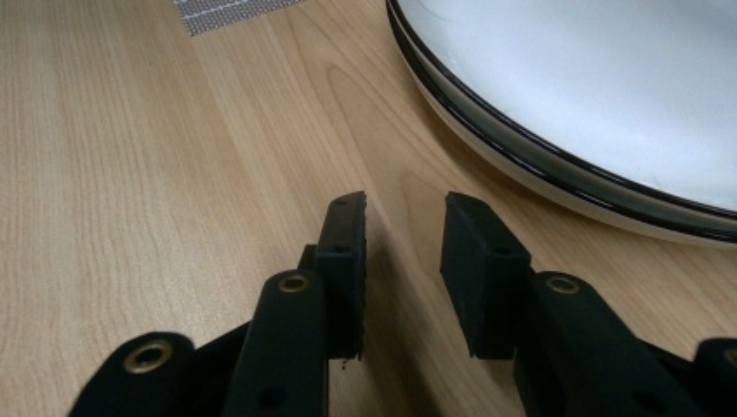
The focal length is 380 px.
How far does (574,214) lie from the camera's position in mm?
118

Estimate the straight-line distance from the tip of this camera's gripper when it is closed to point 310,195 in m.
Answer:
0.031

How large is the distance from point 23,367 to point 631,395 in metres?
0.133

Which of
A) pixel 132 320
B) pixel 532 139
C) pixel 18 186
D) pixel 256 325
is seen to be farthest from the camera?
pixel 18 186

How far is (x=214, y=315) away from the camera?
0.340 feet

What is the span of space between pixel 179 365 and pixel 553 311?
0.058m

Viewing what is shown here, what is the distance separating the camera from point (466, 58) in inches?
5.12

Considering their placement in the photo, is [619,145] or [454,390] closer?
[454,390]

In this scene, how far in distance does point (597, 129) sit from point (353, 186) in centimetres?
8.0

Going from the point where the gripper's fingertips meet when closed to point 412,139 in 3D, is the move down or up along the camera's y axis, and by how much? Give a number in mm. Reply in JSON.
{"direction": "up", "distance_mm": 30}

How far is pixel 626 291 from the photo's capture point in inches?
4.18

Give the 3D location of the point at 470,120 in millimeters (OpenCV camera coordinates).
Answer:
(26, -22, 95)

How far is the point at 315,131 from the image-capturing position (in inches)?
5.32

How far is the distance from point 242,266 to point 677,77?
0.519 feet

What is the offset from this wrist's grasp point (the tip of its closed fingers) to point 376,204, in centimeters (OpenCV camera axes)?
(-0.6, -0.8, 0.8)

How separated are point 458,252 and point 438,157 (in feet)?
0.174

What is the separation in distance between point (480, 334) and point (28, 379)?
0.369ft

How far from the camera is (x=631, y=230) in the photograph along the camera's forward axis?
3.58 inches

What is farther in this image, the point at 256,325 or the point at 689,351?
the point at 689,351

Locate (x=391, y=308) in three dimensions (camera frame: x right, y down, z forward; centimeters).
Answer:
(0.7, 2.8, 10.4)

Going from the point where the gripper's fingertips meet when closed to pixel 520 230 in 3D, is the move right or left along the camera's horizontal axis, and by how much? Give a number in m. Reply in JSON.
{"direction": "right", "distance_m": 0.038}

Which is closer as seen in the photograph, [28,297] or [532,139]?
[532,139]

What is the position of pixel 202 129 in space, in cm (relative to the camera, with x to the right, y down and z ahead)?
(-6.0, -2.8, 13.6)

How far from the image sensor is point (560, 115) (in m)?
0.123

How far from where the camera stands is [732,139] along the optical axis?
0.379 ft

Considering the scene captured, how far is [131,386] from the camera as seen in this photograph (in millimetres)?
51

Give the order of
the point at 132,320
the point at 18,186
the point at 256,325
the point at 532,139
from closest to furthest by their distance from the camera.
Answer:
1. the point at 256,325
2. the point at 532,139
3. the point at 132,320
4. the point at 18,186
